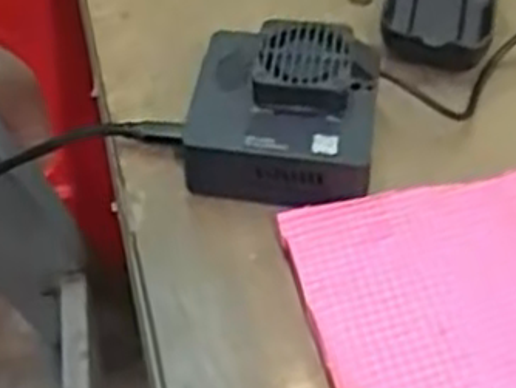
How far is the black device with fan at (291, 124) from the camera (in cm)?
43.2
